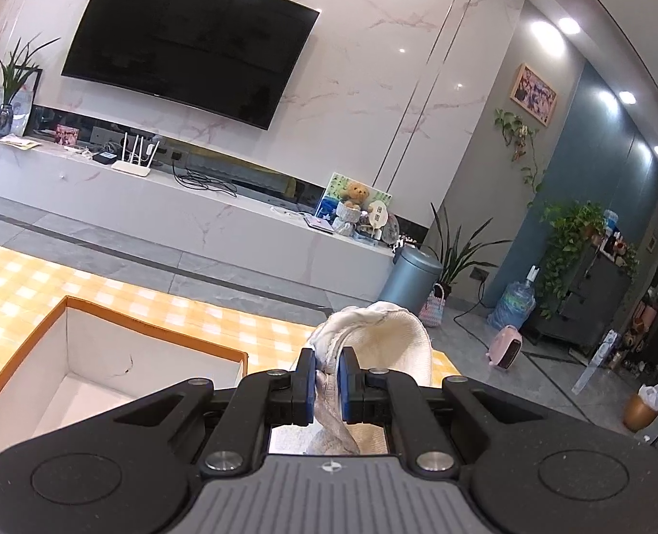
I want to know how far the open orange box at (151, 334) is from point (469, 172). Round it.
approx 2.2 m
When you look at this photo, can you tell me which of the two, the cream knitted cloth at (389, 339) or the open orange box at (151, 334), is positioned farther away from the camera that took it?
The open orange box is the farther one.
between point (44, 311) and point (589, 23) which is further from camera
Point (589, 23) lies farther out.
